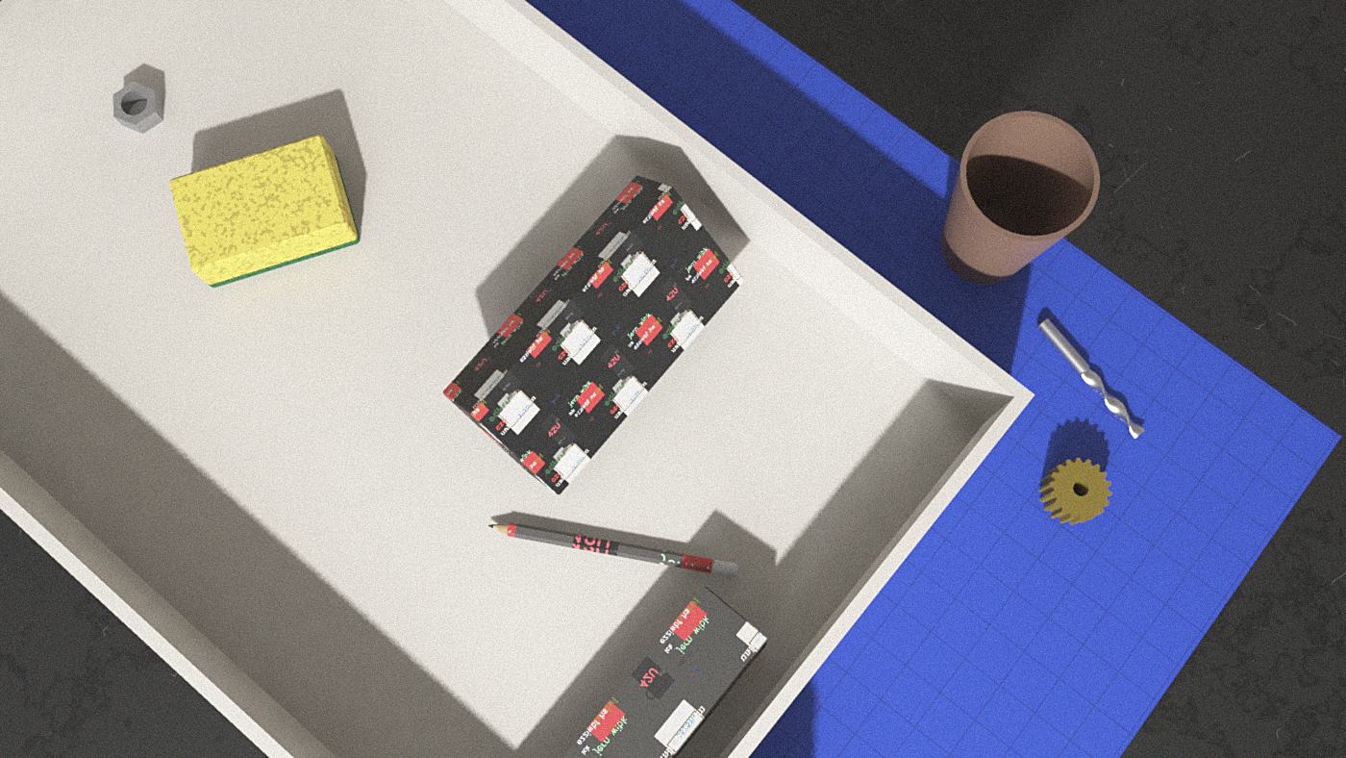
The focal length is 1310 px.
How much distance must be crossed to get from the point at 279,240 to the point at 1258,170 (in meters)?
1.43

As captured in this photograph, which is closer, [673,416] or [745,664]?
[745,664]

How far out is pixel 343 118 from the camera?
82.2cm

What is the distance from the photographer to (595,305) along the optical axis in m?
0.72

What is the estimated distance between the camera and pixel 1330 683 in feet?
5.25

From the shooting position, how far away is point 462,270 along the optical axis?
0.80m

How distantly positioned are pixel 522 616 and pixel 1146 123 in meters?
1.34

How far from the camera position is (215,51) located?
833 millimetres

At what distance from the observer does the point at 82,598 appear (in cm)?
162.9

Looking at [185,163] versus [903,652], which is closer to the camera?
[903,652]

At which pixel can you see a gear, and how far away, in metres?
(1084,486), 0.752 metres

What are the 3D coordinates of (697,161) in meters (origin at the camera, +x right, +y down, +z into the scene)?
(0.014, -0.125, 0.753)

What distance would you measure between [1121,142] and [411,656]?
4.438 feet

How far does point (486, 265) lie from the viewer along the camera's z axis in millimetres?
799

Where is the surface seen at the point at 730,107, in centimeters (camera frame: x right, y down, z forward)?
(3.6, -17.1, 82.6)

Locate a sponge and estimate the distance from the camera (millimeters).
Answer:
[263,212], 772 millimeters

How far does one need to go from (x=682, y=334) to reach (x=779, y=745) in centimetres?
23.9

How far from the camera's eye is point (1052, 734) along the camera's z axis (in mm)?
737

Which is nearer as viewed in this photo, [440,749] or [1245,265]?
[440,749]
